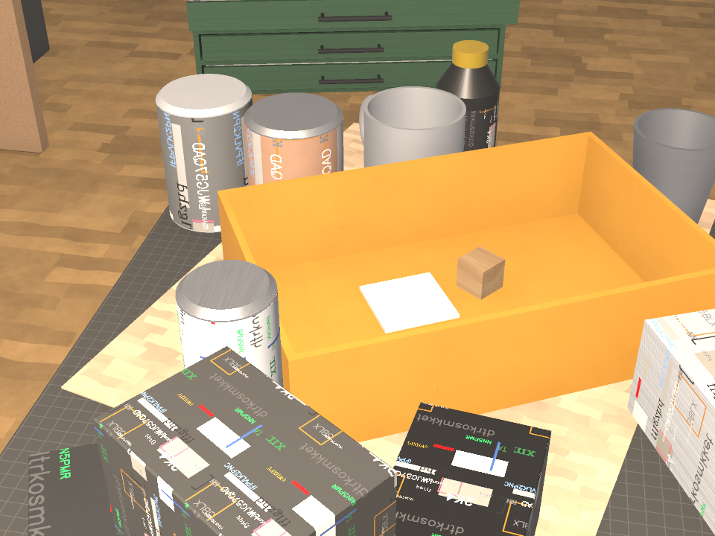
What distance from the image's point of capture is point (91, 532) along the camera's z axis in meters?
0.508

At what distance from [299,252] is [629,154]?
1655 millimetres

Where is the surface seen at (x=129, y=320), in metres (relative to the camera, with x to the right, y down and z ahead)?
(-0.163, 0.038, 0.719)

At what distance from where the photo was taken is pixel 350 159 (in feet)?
3.001

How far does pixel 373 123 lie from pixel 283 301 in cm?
16.0

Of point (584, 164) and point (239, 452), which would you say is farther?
point (584, 164)

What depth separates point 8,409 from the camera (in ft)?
5.150

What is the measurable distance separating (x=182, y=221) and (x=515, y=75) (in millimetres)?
1957

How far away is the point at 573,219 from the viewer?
0.823m

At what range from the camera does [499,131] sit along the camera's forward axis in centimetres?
236.0

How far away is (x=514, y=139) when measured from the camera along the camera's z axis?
232.5cm

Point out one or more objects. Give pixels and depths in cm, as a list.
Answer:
- cup (675, 164): 75.8 cm
- tile (408, 302): 72.3 cm

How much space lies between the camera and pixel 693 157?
751 millimetres

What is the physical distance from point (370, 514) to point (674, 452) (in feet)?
0.946

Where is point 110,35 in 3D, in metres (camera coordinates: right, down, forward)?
(-0.705, -0.664, 2.866)

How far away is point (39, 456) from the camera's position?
552 mm

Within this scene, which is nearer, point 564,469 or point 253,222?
point 564,469

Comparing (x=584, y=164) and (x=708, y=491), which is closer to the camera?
(x=708, y=491)
